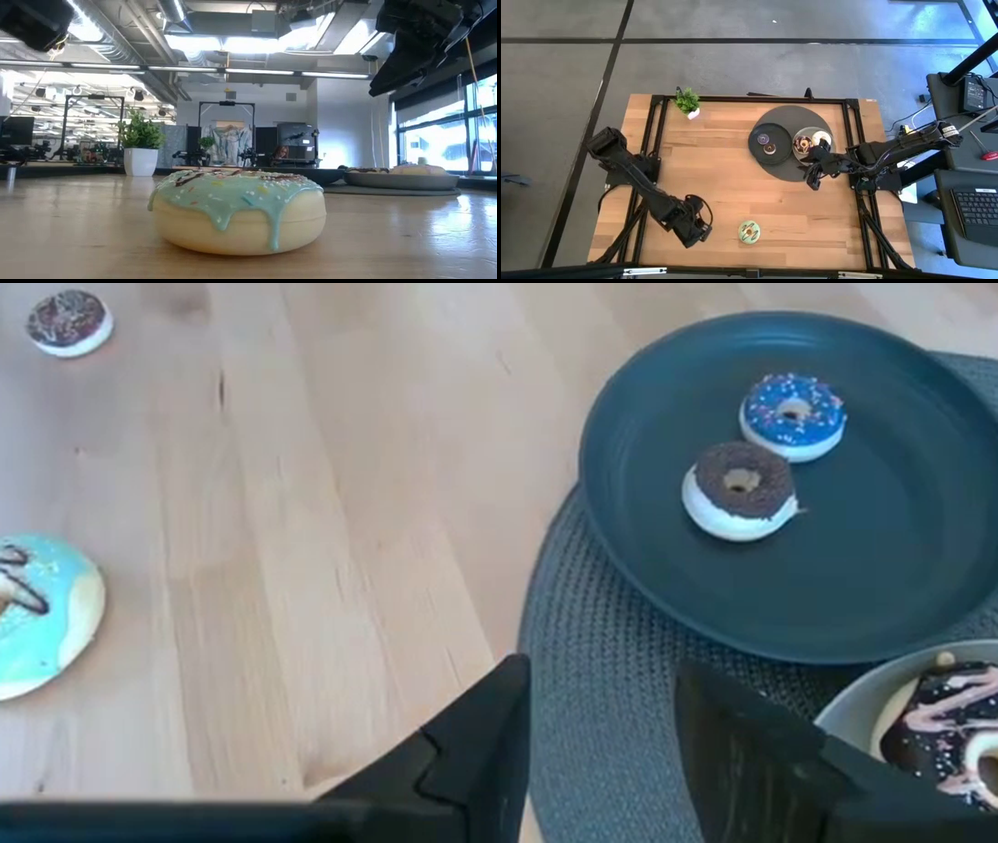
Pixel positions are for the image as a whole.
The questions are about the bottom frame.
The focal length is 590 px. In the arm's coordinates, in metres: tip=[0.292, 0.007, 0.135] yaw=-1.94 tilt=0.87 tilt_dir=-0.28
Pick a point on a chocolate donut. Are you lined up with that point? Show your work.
Chocolate donut: at (975, 750)
Going straight down, the gripper lands at: (616, 817)
Error right in the picture ≈ 0.126 m
Error up in the picture ≈ 0.015 m
Picture right, in the arm's axes = (cos(yaw), sin(yaw)) = (cos(-1.94), sin(-1.94)) = (-0.361, -0.933)
Picture up, in the arm's axes = (-sin(yaw), cos(yaw)) = (0.933, -0.361)
Move = error right × picture right + error up × picture up = 0.126 × (-0.361, -0.933) + 0.015 × (0.933, -0.361) = (-0.031, -0.123) m
Goal = tip + move = (0.292, 0.007) + (-0.031, -0.123) = (0.261, -0.116) m
Distance to move = √((-0.031)² + (-0.123)²) = 0.127 m
Lined up (within 0.02 m)? 0.127 ≥ 0.02, so no
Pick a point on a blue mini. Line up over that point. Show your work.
Blue mini: at (794, 415)
Going straight down, the gripper lands at: (616, 817)
Error right in the picture ≈ 0.097 m
Error up in the picture ≈ 0.182 m
Picture right, in the arm's axes = (cos(yaw), sin(yaw)) = (cos(-1.94), sin(-1.94)) = (-0.361, -0.933)
Picture up, in the arm's axes = (-sin(yaw), cos(yaw)) = (0.933, -0.361)
Move = error right × picture right + error up × picture up = 0.097 × (-0.361, -0.933) + 0.182 × (0.933, -0.361) = (0.135, -0.156) m
Goal = tip + move = (0.292, 0.007) + (0.135, -0.156) = (0.427, -0.149) m
Distance to move = √(0.135² + (-0.156)²) = 0.206 m
Already lined up (within 0.02 m)? 0.206 ≥ 0.02, so no
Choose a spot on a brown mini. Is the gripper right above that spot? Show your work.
Brown mini: at (741, 484)
Going straight down, the gripper lands at: (616, 817)
Error right in the picture ≈ 0.065 m
Error up in the picture ≈ 0.141 m
Picture right, in the arm's axes = (cos(yaw), sin(yaw)) = (cos(-1.94), sin(-1.94)) = (-0.361, -0.933)
Picture up, in the arm's axes = (-sin(yaw), cos(yaw)) = (0.933, -0.361)
Move = error right × picture right + error up × picture up = 0.065 × (-0.361, -0.933) + 0.141 × (0.933, -0.361) = (0.108, -0.112) m
Goal = tip + move = (0.292, 0.007) + (0.108, -0.112) = (0.400, -0.105) m
Distance to move = √(0.108² + (-0.112)²) = 0.156 m
Lined up (within 0.02 m)? 0.156 ≥ 0.02, so no
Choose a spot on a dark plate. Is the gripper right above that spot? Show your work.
Dark plate: at (919, 557)
Going straight down, the gripper lands at: (616, 817)
Error right in the picture ≈ 0.140 m
Error up in the picture ≈ 0.106 m
Picture right, in the arm's axes = (cos(yaw), sin(yaw)) = (cos(-1.94), sin(-1.94)) = (-0.361, -0.933)
Picture up, in the arm's axes = (-sin(yaw), cos(yaw)) = (0.933, -0.361)
Move = error right × picture right + error up × picture up = 0.140 × (-0.361, -0.933) + 0.106 × (0.933, -0.361) = (0.048, -0.169) m
Goal = tip + move = (0.292, 0.007) + (0.048, -0.169) = (0.340, -0.162) m
Distance to move = √(0.048² + (-0.169)²) = 0.176 m
Lined up (within 0.02 m)? 0.176 ≥ 0.02, so no
